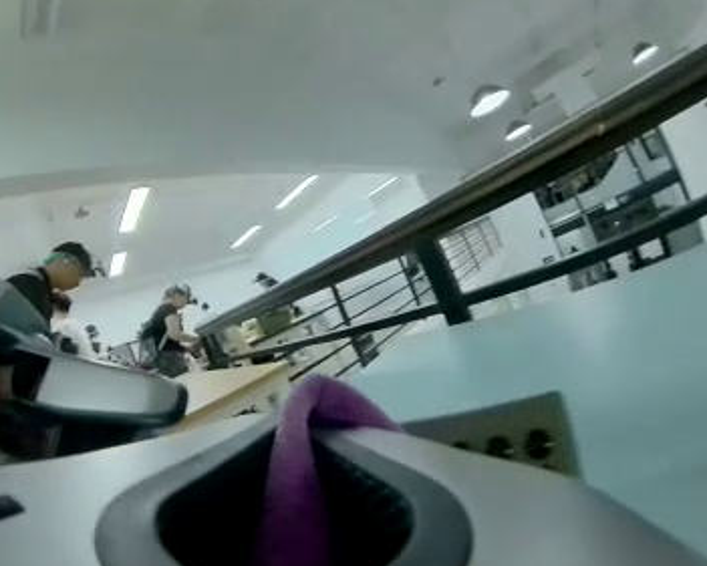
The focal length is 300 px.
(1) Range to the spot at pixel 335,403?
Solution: 10.7 cm
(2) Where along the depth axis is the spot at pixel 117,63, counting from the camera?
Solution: 152.6 cm
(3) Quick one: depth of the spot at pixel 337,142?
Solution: 321.7 cm
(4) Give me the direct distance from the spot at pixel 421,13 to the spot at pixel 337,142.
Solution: 183.1 cm
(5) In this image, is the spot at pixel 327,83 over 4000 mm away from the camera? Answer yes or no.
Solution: no
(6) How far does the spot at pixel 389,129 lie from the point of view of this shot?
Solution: 405.6 cm
